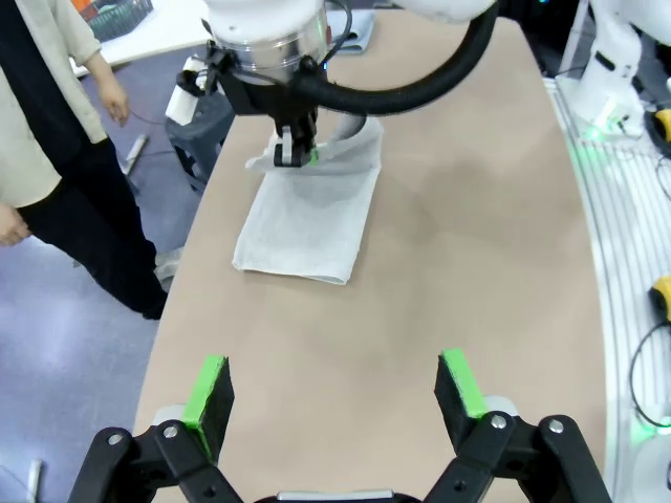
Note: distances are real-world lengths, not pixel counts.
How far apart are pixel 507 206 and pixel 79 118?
38.03 inches

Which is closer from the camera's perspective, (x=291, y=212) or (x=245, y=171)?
(x=291, y=212)

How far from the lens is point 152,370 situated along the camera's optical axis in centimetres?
45.9

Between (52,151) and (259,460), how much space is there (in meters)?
0.819

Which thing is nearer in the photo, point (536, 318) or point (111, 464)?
point (111, 464)

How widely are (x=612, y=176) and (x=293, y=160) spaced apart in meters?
0.727

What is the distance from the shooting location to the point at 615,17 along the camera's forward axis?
1.653ft

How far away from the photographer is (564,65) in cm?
169.1

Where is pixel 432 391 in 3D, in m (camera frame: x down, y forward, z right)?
(0.150, 0.407, 0.112)

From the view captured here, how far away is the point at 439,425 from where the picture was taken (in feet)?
1.270

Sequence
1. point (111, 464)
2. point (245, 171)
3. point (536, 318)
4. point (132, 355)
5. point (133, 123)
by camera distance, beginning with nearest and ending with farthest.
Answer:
1. point (111, 464)
2. point (536, 318)
3. point (245, 171)
4. point (132, 355)
5. point (133, 123)

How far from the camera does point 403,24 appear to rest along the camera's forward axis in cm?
76.2

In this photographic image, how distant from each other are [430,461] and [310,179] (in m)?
0.420

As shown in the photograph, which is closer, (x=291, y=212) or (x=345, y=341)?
(x=345, y=341)

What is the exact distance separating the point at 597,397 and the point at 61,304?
6.928 feet

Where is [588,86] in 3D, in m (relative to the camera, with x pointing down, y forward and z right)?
(-0.401, 0.677, 0.589)

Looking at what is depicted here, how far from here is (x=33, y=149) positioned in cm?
61.5

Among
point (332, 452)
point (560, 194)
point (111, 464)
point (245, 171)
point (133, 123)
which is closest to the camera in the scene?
point (111, 464)

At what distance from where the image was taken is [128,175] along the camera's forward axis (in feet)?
6.342

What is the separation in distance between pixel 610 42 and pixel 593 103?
16.5 cm

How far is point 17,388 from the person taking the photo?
4.607ft

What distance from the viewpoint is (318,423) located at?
0.406 metres

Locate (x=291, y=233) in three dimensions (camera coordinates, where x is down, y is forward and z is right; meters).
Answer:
(-0.037, 0.528, -0.059)
